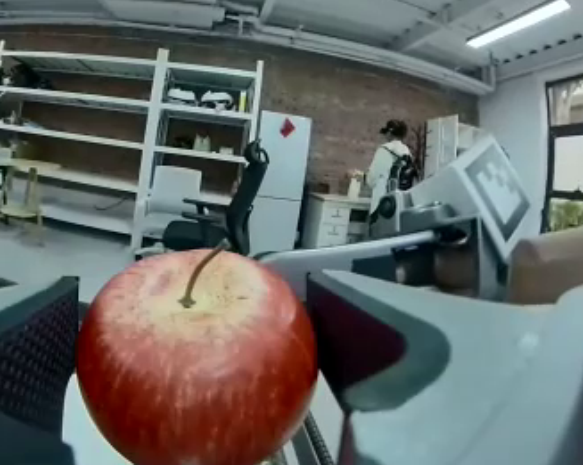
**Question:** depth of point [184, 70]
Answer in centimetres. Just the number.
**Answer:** 220.8

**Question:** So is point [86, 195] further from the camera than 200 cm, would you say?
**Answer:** Yes

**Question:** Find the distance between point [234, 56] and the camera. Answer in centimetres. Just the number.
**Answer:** 286.2

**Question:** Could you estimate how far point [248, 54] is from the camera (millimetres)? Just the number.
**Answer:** 2914

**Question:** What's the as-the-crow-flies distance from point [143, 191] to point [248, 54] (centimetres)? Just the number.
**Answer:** 220.6

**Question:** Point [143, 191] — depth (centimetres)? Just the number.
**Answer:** 232.7

